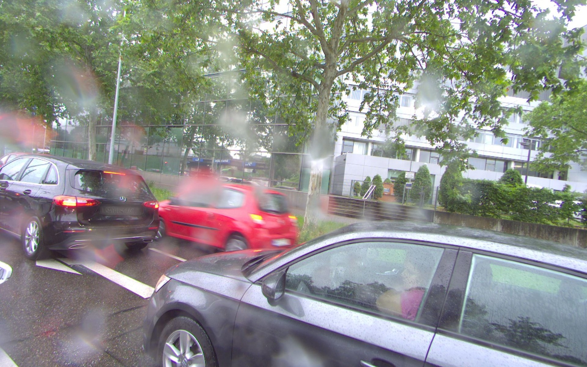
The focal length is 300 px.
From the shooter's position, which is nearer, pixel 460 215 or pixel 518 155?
pixel 460 215

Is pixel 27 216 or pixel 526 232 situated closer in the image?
pixel 27 216

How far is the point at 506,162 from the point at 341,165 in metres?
28.0

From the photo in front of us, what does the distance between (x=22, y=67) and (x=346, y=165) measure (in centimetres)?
3023

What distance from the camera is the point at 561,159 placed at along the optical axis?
2494cm

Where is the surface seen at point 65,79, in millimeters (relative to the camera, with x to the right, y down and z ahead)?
(-12142, -5750, 15995)

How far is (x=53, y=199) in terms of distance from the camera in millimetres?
4360

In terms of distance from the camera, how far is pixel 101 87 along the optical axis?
1598 cm

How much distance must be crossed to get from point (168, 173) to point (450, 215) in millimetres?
23545

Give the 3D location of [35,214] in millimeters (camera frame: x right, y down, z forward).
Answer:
(-3790, 319, 4406)

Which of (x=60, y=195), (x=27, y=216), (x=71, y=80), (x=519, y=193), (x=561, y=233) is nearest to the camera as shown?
(x=60, y=195)

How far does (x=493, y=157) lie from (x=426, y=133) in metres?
45.6

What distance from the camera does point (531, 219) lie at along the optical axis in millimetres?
14276

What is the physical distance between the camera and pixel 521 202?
47.7 ft

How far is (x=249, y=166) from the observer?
906 inches

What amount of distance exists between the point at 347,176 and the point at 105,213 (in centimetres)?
3437

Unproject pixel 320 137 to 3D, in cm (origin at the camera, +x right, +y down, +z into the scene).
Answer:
(85, -169, 978)

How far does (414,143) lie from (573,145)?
62.5 ft

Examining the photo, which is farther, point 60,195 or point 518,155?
point 518,155

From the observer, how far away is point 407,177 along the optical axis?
69.4ft

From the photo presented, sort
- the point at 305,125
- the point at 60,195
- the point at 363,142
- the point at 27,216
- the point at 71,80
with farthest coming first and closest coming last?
1. the point at 363,142
2. the point at 71,80
3. the point at 305,125
4. the point at 27,216
5. the point at 60,195

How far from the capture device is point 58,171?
4.63 meters

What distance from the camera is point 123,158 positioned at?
48775 mm
